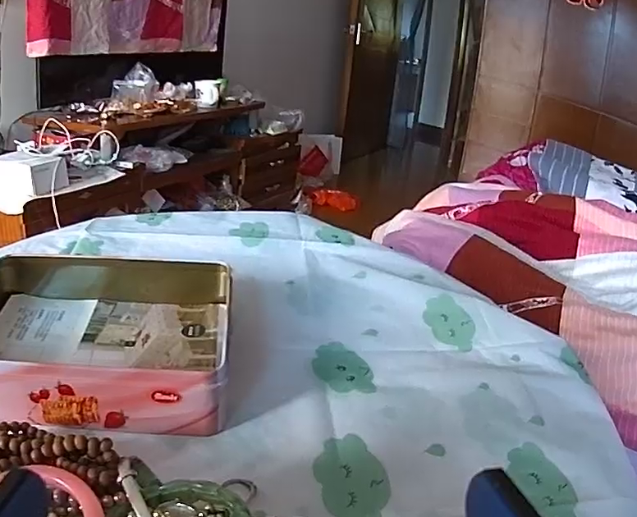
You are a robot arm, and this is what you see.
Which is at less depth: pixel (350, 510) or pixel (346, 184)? Pixel (350, 510) is nearer the lens.
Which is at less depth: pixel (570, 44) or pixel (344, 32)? Pixel (570, 44) is nearer the lens.
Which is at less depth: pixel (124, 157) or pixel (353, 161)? Pixel (124, 157) is nearer the lens.
